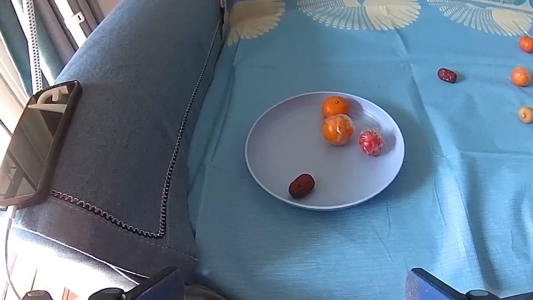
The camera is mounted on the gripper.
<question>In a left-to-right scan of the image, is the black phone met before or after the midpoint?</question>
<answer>before</answer>
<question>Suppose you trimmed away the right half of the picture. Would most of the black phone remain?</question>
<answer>yes</answer>
